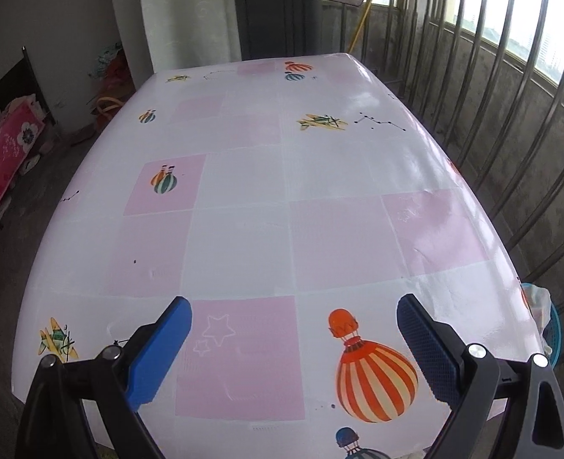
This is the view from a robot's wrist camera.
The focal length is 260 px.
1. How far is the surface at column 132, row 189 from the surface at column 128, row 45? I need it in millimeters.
934 mm
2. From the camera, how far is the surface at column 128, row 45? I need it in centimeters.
72.1 cm
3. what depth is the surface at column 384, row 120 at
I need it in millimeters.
347 mm
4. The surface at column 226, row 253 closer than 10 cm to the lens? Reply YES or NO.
NO
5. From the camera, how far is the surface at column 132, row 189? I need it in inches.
11.4 in
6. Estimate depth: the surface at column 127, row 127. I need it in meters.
0.395 m
